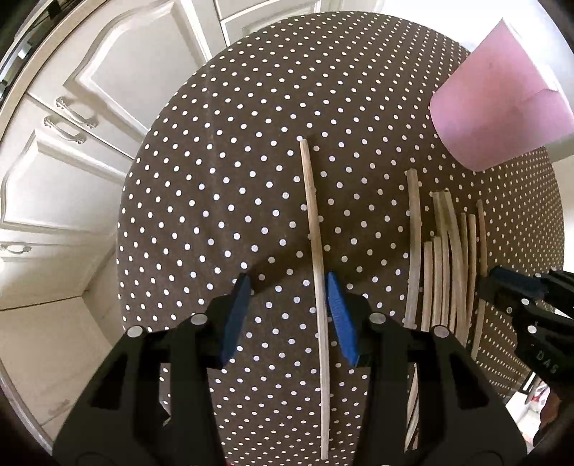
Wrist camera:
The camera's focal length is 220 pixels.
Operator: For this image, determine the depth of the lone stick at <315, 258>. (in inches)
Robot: Approximately 5.0 in.
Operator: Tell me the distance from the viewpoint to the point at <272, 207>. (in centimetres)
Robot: I'd estimate 13.2 cm.
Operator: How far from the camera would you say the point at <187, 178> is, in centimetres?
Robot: Depth: 13.3 cm.
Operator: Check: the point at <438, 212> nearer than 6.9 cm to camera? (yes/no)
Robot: no
